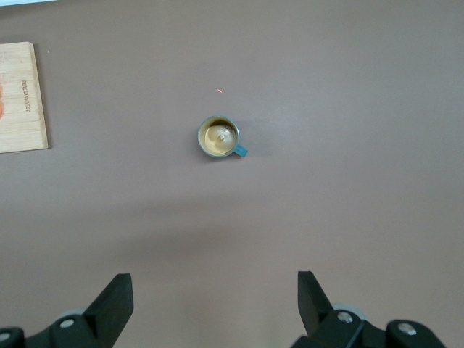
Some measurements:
- How far does the camera sit from the cutting board at [23, 132]?
- 64.3 cm
- How wide is the cup at [218, 132], for grasping purposes?
- 9.2 cm
